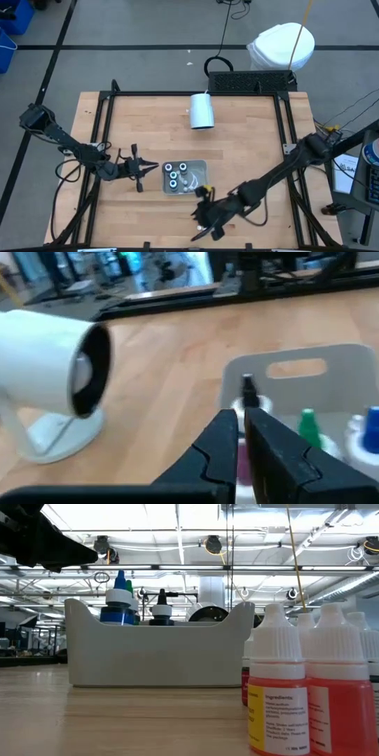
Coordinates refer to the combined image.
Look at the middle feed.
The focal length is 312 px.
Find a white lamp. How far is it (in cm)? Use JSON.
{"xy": [14, 373], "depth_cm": 29.4}
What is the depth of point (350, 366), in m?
0.31
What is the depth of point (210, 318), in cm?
64.1
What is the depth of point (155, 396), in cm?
43.0
